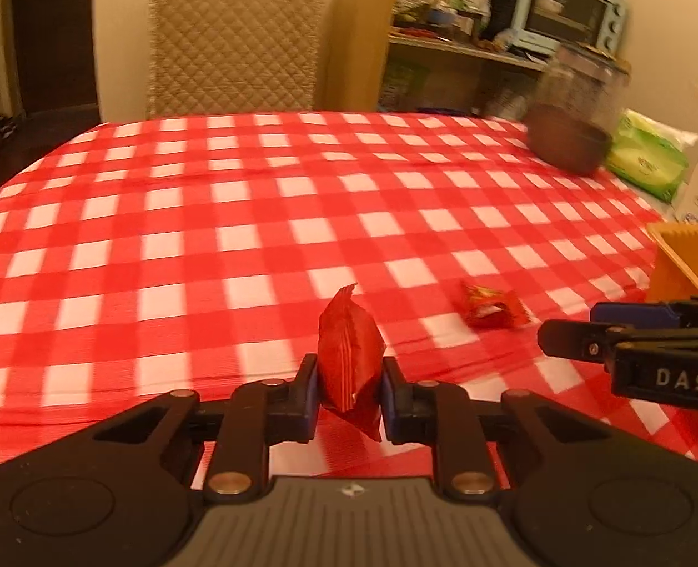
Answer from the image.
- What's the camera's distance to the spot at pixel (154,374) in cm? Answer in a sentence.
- Looking through the camera, the spot at pixel (154,374) is about 19.3 cm away.
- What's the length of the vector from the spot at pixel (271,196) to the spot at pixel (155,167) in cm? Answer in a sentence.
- The direct distance between the spot at pixel (271,196) and the spot at pixel (155,167) works out to 12.2 cm.
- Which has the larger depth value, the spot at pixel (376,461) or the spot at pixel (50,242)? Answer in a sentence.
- Depth comparison of the spot at pixel (376,461) and the spot at pixel (50,242): the farther is the spot at pixel (50,242).
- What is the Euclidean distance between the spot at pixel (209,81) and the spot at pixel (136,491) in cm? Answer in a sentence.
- From the spot at pixel (209,81) to the spot at pixel (136,491) it is 102.9 cm.
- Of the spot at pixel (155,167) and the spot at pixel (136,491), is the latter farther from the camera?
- No
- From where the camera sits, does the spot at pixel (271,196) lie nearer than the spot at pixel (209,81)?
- Yes
